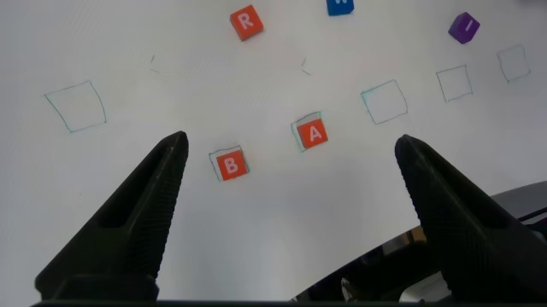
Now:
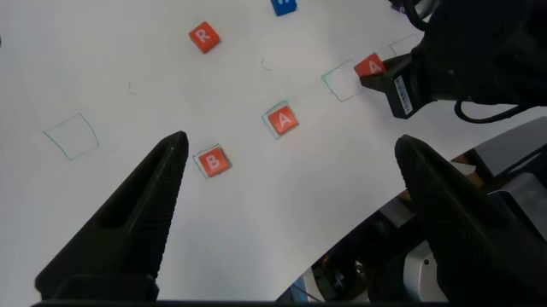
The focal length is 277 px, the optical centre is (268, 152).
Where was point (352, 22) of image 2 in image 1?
[405, 40]
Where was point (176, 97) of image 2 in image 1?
[202, 85]
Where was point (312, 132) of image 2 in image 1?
[339, 151]
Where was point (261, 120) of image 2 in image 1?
[289, 129]
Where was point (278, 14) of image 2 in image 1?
[331, 13]
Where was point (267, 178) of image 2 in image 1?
[283, 191]
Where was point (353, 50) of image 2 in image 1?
[399, 71]
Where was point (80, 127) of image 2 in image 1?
[89, 98]
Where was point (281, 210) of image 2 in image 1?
[291, 226]
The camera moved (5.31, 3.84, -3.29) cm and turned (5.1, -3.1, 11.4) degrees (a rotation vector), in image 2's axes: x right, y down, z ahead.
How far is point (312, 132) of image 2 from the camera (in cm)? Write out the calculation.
Same point in image 1: (339, 151)
Lens distortion: small
With the camera's turn undone = (339, 151) rotated by (-5.1, 3.1, -11.4) degrees = (356, 160)
Disparity in x = 356 - 312 = 44 px
Pixels from centre = 356 - 268 = 88 px
Depth = (focal length · move right - pixels from centre · move ahead) / disparity = (277 · 5.31 - 88 · (-3.29)) / 44 = (1470.87 - (-289.52)) / 44 = 1760.39 / 44 = 40.0 cm
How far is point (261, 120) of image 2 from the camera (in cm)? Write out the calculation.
Same point in image 1: (289, 129)
Lens distortion: small
With the camera's turn undone = (289, 129) rotated by (-5.1, 3.1, -11.4) degrees = (301, 148)
Disparity in x = 301 - 261 = 40 px
Pixels from centre = 301 - 268 = 33 px
Depth = (focal length · move right - pixels from centre · move ahead) / disparity = (277 · 5.31 - 33 · (-3.29)) / 40 = (1470.87 - (-108.57)) / 40 = 1579.44 / 40 = 39.5 cm
